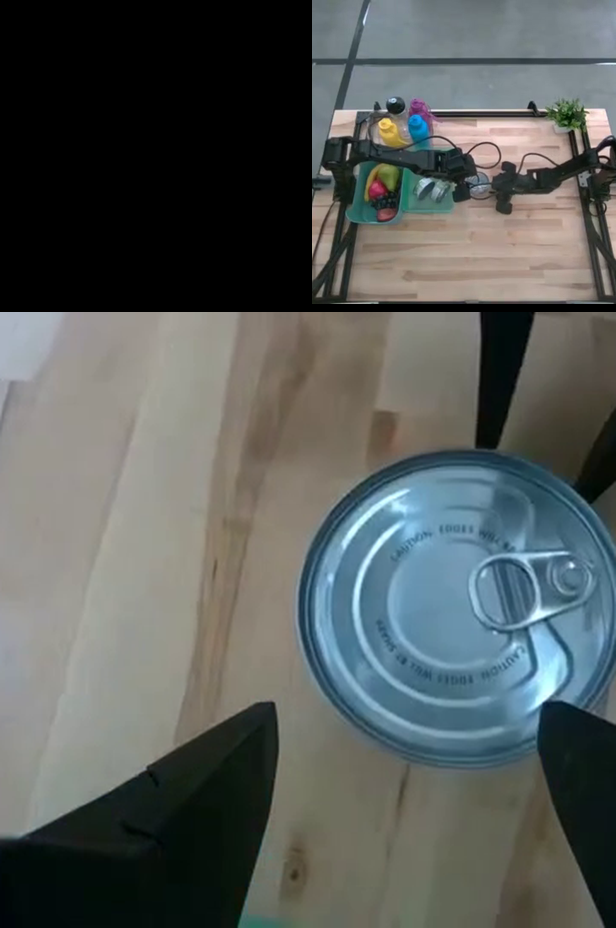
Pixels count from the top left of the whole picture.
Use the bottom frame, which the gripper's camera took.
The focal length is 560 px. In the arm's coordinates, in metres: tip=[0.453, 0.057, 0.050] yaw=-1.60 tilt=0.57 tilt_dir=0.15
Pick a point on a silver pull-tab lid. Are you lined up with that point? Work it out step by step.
Silver pull-tab lid: at (461, 611)
Where the gripper would land: (417, 726)
Gap right in the picture ≈ 0.011 m
Gap up in the picture ≈ 0.028 m
Picture right, in the arm's axes = (cos(yaw), sin(yaw)) = (cos(-1.60), sin(-1.60)) = (-0.029, -1.000)
Picture up, in the arm's axes = (-sin(yaw), cos(yaw)) = (1.000, -0.029)
Move = gap right * picture right + gap up * picture up = 0.011 * (-0.029, -1.000) + 0.028 * (1.000, -0.029) = (0.028, -0.012) m
Target = tip + move = (0.453, 0.057) + (0.028, -0.012) = (0.481, 0.045) m
Length of the move = sqrt(0.028^2 + (-0.012)^2) = 0.030 m
Lined up (within 0.02 m)? 0.030 >= 0.02, so no
